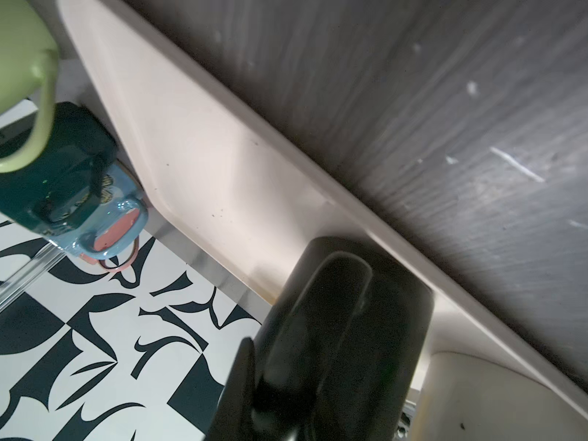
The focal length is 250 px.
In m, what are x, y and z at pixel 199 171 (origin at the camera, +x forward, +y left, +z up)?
(0.194, 0.075, 0.036)

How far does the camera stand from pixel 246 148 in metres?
0.135

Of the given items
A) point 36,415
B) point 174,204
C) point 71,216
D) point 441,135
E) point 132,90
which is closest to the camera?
point 441,135

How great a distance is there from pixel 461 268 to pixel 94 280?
2.816ft

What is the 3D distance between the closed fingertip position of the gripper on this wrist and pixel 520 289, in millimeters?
98

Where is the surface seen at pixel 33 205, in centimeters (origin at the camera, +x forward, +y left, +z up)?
(21.4, 23.2, 1.2)

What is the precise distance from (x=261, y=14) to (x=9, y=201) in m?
0.265

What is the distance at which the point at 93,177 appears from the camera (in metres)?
0.242

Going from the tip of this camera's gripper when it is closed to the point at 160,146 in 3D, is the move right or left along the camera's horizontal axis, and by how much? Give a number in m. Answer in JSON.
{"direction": "left", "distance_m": 0.108}

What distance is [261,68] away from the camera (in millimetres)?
97

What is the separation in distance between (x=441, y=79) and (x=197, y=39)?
95 mm

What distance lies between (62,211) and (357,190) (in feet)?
0.895

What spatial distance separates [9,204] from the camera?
20.3 cm

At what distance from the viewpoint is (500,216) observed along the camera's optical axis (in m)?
0.085

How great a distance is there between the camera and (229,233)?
266mm

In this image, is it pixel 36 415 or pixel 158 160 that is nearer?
pixel 158 160

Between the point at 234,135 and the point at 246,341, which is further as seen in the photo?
the point at 234,135

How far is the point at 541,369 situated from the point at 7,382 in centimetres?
94.9

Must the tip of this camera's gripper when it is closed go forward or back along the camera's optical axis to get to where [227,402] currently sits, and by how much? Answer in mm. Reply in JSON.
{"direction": "back", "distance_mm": 33}

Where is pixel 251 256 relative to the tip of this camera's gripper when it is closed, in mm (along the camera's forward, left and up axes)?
(183, 45, 13)

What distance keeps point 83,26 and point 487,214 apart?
20.7 centimetres

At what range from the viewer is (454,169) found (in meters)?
0.082

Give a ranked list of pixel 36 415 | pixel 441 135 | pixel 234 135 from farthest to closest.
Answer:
1. pixel 36 415
2. pixel 234 135
3. pixel 441 135

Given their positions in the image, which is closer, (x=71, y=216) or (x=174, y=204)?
(x=71, y=216)

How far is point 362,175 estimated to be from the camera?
0.347ft

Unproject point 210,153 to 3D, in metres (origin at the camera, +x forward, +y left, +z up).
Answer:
(0.163, 0.056, 0.041)

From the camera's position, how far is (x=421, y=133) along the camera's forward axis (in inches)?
3.17
